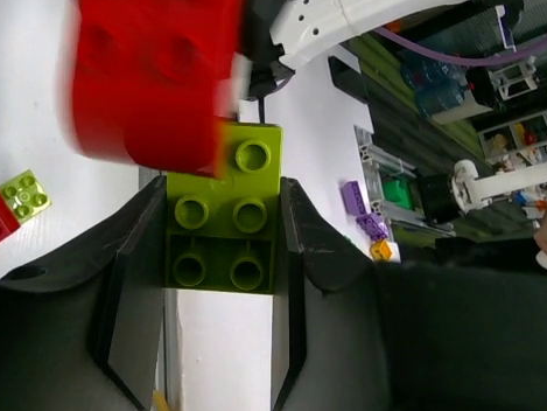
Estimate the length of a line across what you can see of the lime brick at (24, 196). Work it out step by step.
Physical size ≈ 3.0 cm
Endpoints: (13, 179), (36, 214)
Size in pixels = √((36 - 13)² + (214 - 179)²) = 42 px
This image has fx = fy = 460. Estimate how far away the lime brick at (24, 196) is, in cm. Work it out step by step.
Depth = focal length × physical size / size in pixels = 460 × 3.0 / 42 = 32.9 cm
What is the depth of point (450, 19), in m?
4.05
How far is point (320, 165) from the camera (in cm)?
79.9
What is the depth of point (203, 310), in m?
0.49
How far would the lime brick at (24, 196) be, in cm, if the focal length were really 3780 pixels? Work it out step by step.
Depth = focal length × physical size / size in pixels = 3780 × 3.0 / 42 = 270.0 cm
